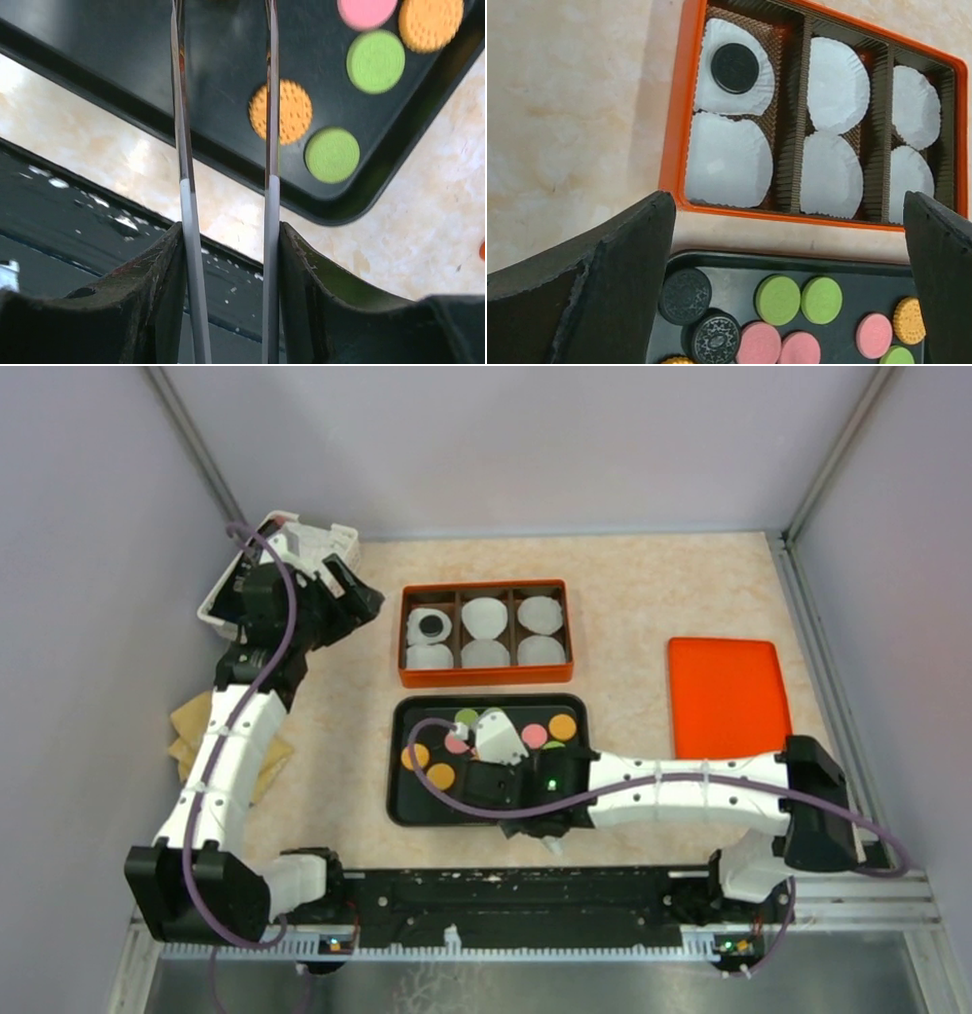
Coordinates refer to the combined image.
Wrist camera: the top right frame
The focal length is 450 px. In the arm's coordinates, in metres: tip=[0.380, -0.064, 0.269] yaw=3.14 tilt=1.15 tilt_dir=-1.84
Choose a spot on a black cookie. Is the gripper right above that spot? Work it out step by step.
Black cookie: at (734, 68)
Where the gripper would land: (630, 223)
Error right in the image ≈ 0.080 m
Error up in the image ≈ 0.142 m
Image right, in the arm's axes = (cos(yaw), sin(yaw)) = (cos(3.14), sin(3.14)) = (-1.000, 0.002)
Image up, in the arm's axes = (-sin(yaw), cos(yaw)) = (-0.002, -1.000)
Move = error right × image right + error up × image up = 0.080 × (-1.000, 0.002) + 0.142 × (-0.002, -1.000) = (-0.080, -0.142) m
Goal = tip + move = (0.380, -0.064) + (-0.080, -0.142) = (0.300, -0.206) m
Distance to move = √((-0.080)² + (-0.142)²) = 0.163 m
Lined up (within 0.02 m)? 0.163 ≥ 0.02, so no
